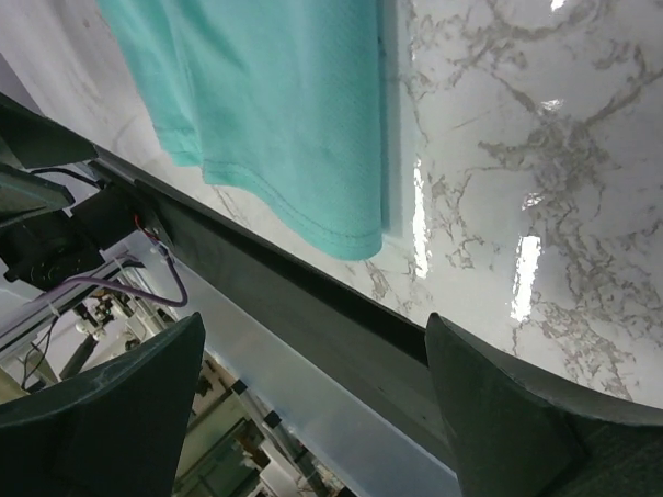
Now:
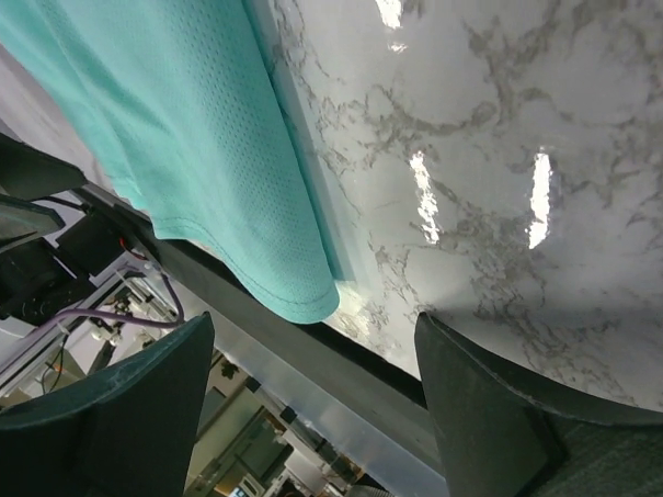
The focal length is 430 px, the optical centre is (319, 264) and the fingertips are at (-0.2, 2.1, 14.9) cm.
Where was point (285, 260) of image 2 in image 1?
[349, 186]
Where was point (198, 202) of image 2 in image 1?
[256, 144]
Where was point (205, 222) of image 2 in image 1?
[258, 165]
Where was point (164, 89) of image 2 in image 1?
[258, 16]
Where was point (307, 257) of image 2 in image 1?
[368, 185]
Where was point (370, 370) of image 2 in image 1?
[388, 338]
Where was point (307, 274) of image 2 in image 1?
[364, 205]
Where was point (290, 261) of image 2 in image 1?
[353, 187]
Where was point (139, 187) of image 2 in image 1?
[198, 129]
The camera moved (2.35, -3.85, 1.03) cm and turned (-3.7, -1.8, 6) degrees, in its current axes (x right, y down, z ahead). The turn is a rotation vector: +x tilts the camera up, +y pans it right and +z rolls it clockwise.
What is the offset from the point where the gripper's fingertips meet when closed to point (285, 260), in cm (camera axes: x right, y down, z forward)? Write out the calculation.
Same point in image 1: (349, 186)
Lens distortion: small
Without the rotation = (349, 186) rotated by (3.7, 1.8, -6) degrees = (353, 153)
Parallax in y = 153 − 260 = -107 px
Pixels from centre = 153 − 264 = -111 px
Depth = (focal length × move down − pixels from centre × move ahead) ÷ parallax = (430 × (-3.85) − (-111) × 1.03) ÷ (-107) = (-1655.5 − (-114.33)) ÷ (-107) = -1541.17 ÷ (-107) = 14.4 cm
Right of the camera = (x − centre x) × depth ÷ focal length = (285 − 319) × 14.4 ÷ 430 = -1.1 cm
Down from the camera = (y − centre y) × depth ÷ focal length = (260 − 264) × 14.4 ÷ 430 = -0.1 cm
Offset = (right, down, depth) − fingertips = (-1.1, -0.1, 14.4) − (-0.2, 2.1, 14.9) = (-0.9, -2.2, -0.5) cm
Between the fingers? maybe
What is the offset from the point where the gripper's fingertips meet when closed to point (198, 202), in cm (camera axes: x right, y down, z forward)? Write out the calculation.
Same point in image 1: (256, 144)
Lens distortion: small
Without the rotation = (256, 144) rotated by (3.7, 1.8, -6) degrees = (255, 121)
Parallax in y = 121 − 202 = -81 px
Pixels from centre = 121 − 264 = -143 px
Depth = (focal length × move down − pixels from centre × move ahead) ÷ parallax = (430 × (-3.85) − (-143) × 1.03) ÷ (-81) = (-1655.5 − (-147.29)) ÷ (-81) = -1508.21 ÷ (-81) = 18.6 cm
Right of the camera = (x − centre x) × depth ÷ focal length = (198 − 319) × 18.6 ÷ 430 = -5.2 cm
Down from the camera = (y − centre y) × depth ÷ focal length = (202 − 264) × 18.6 ÷ 430 = -2.7 cm
Offset = (right, down, depth) − fingertips = (-5.2, -2.7, 18.6) − (-0.2, 2.1, 14.9) = (-5.0, -4.8, 3.7) cm
Between the fingers? no
